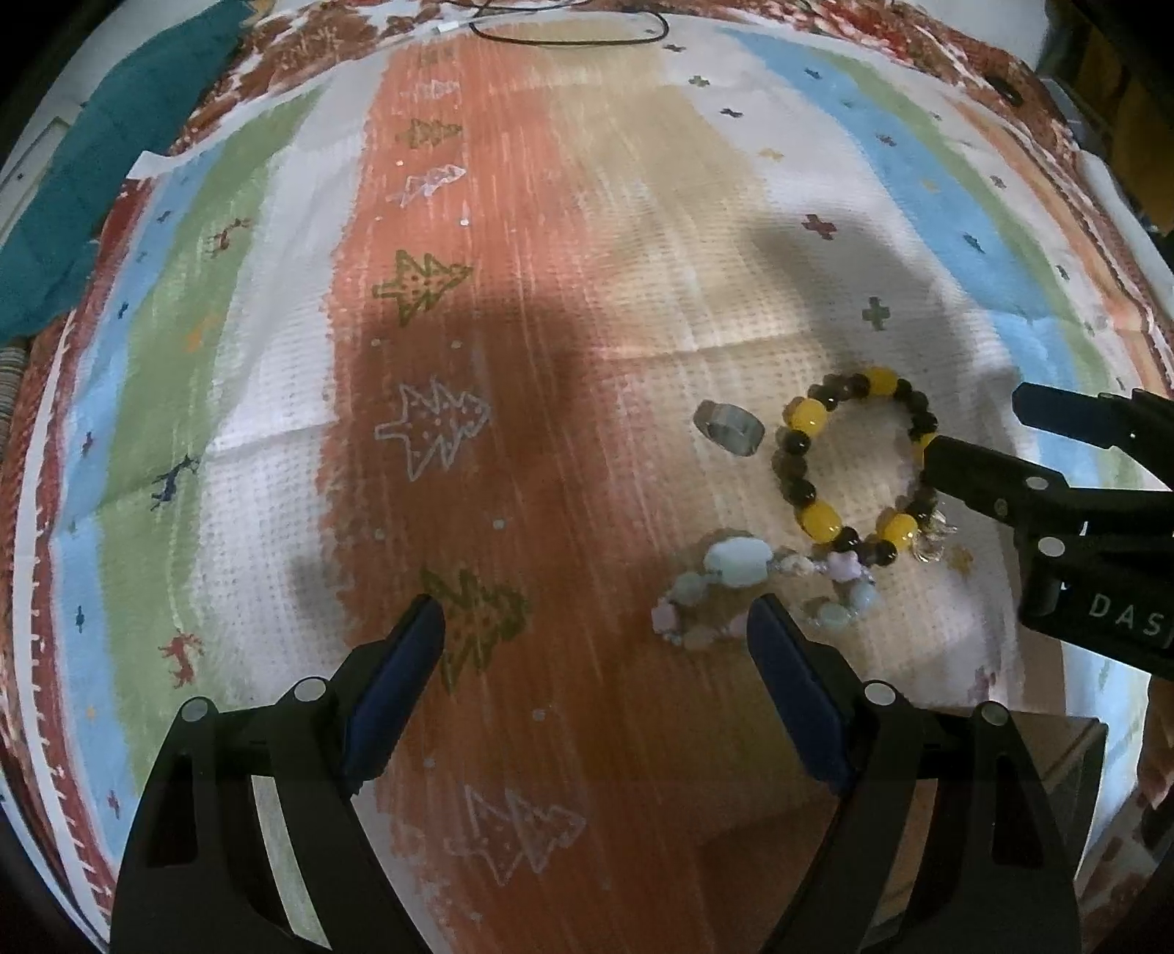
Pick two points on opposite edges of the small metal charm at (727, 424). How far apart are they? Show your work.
Real size ≈ 2.5 cm
Endpoints: (698, 407), (760, 444)
Size in pixels = √((760 - 698)² + (444 - 407)²) = 72 px
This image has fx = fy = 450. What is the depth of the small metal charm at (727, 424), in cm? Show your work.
Distance from the camera = focal length × real size / size in pixels = 450 × 2.5 / 72 = 15.6 cm
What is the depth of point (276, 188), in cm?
18.6
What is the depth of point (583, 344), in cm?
15.7
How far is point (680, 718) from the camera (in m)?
0.123
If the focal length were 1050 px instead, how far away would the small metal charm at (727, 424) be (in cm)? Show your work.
Distance from the camera = focal length × real size / size in pixels = 1050 × 2.5 / 72 = 36.5 cm
